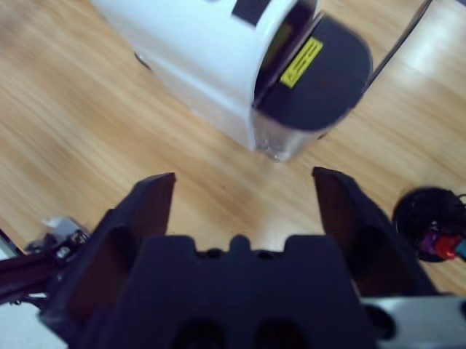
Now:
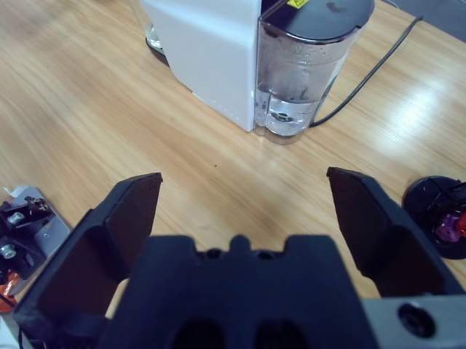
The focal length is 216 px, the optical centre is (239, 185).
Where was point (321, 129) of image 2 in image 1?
[322, 142]
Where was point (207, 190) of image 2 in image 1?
[218, 211]
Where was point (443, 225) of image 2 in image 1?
[423, 240]
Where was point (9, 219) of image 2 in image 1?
[58, 254]
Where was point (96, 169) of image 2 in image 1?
[118, 197]
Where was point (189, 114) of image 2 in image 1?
[192, 135]
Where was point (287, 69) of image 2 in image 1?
[283, 135]
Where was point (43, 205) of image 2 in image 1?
[82, 237]
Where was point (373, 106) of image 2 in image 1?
[374, 112]
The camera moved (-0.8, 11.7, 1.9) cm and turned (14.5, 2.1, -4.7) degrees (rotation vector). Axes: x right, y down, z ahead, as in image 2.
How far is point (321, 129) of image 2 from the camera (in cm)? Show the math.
Match in image 1: (322, 142)
Lens distortion: small
Without the rotation = (322, 142) rotated by (-14.5, -2.1, 4.7) degrees = (313, 204)
Shift in y = 204 − 129 = 75 px
Pixels from centre = 204 − 185 = 19 px
Depth = (focal length × move down − pixels from centre × move ahead) / shift = (216 × 11.7 − 19 × 1.9) / 75 = (2527.2 − 36.1) / 75 = 2491.1 / 75 = 33.2 cm
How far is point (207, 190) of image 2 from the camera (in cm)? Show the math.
Match in image 1: (218, 211)
Lens distortion: small
Without the rotation = (218, 211) rotated by (-14.5, -2.1, 4.7) degrees = (204, 267)
Shift in y = 267 − 190 = 77 px
Pixels from centre = 267 − 185 = 82 px
Depth = (focal length × move down − pixels from centre × move ahead) / shift = (216 × 11.7 − 82 × 1.9) / 77 = (2527.2 − 155.8) / 77 = 2371.4 / 77 = 30.8 cm
